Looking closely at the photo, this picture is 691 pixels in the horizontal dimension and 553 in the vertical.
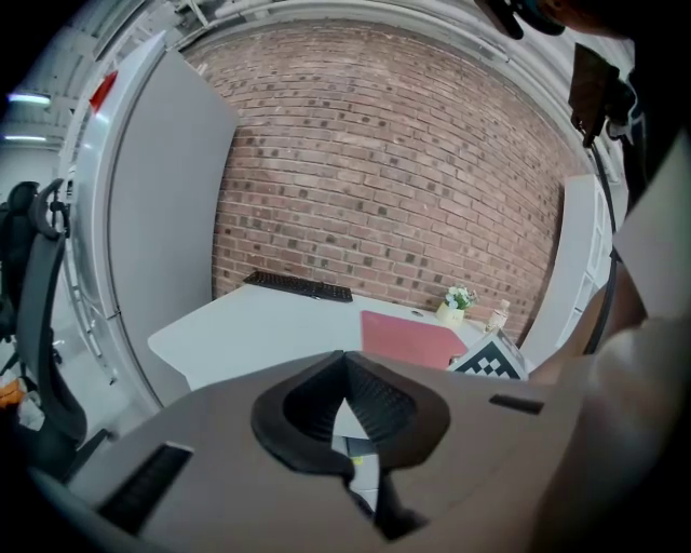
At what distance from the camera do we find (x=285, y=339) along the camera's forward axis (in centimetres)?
36.3

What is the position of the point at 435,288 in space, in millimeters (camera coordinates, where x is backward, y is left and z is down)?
(-767, -474, 79)

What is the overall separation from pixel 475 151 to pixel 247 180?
1.17 meters

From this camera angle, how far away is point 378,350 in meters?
0.40

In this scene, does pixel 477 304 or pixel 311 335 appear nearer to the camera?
pixel 311 335

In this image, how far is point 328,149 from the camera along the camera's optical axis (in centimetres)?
62.6

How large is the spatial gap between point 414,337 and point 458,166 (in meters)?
0.82

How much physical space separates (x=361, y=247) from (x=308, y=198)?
0.33 m

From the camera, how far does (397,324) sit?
1.837 ft

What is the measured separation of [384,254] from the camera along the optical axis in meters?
0.73

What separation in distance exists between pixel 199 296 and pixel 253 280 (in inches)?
14.13

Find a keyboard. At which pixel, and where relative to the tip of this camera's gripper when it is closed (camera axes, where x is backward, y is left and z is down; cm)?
[298,286], offset (-52.9, 18.7, -0.1)

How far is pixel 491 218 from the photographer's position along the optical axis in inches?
26.21

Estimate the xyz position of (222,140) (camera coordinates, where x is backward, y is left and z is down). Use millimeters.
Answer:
(-502, 534, -591)

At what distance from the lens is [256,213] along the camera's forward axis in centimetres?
70.3

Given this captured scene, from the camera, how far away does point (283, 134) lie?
1.993 feet

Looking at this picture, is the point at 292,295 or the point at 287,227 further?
the point at 287,227

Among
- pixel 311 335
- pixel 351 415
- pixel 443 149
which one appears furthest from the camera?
pixel 443 149
